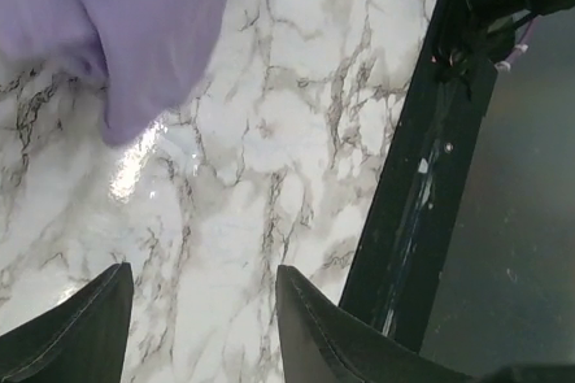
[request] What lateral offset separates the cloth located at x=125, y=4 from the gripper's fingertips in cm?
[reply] left 4.1cm
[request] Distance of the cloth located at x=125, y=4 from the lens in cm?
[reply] 24.0cm
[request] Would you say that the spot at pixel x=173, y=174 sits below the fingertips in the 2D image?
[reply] no
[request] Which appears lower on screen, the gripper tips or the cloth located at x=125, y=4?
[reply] the gripper tips
